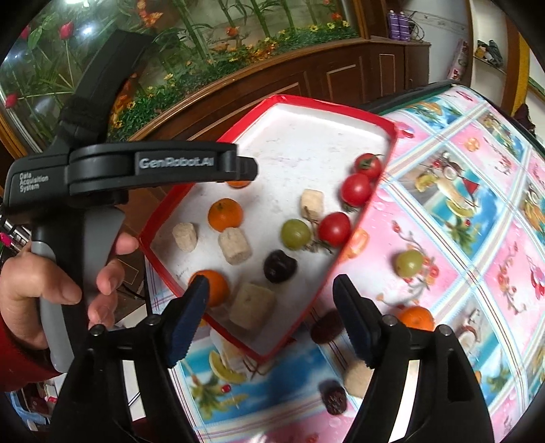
If the orange at [226, 213] is dragged toward the red tomato at [333, 229], which side of the orange at [226, 213] trails, right or left? Left.
If the arm on the image's right takes whichever of the two is further right, which does it take, the orange at [226, 213] or the red tomato at [333, 229]? The red tomato.
